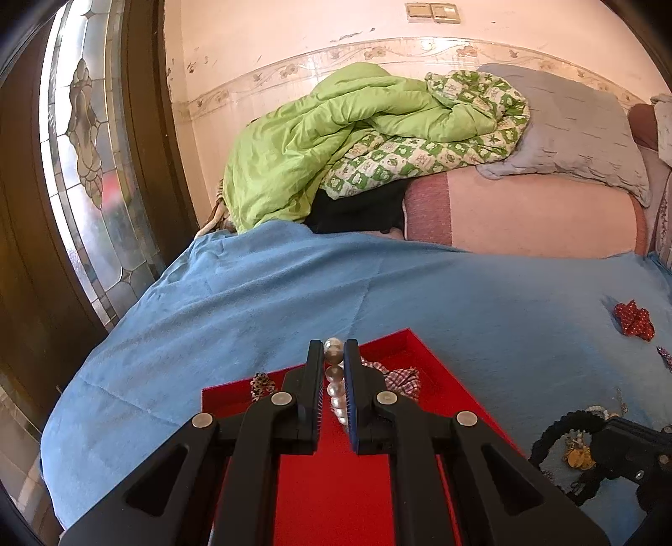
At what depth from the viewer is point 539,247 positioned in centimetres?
46.1

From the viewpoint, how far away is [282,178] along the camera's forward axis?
552 mm

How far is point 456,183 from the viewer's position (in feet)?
1.641

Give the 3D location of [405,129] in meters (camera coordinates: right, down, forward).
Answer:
(0.164, -0.346, 0.503)

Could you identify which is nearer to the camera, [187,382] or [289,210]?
[187,382]

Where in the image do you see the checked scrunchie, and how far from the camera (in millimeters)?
(401,378), 225 millimeters

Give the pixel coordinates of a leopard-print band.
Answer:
(263,382)

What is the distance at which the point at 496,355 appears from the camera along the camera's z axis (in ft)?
0.851

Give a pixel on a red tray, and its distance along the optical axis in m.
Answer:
(336, 496), 0.154 m

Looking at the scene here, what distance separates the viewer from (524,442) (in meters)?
0.158

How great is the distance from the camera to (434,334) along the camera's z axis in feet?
1.027

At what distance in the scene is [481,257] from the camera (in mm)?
478

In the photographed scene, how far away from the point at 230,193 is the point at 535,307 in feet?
2.419

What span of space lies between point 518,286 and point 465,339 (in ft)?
0.597

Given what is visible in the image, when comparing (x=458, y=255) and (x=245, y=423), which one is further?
(x=458, y=255)

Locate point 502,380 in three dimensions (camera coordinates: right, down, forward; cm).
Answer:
(18.9, 11.2, 22.8)

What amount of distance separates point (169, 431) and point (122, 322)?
0.351m

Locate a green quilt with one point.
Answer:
(336, 139)

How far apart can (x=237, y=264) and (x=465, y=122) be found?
1.934 ft

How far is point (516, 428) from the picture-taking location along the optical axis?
17.4cm

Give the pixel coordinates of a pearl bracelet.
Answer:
(335, 380)

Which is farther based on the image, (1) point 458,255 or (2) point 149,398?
(1) point 458,255

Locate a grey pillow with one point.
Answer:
(567,130)
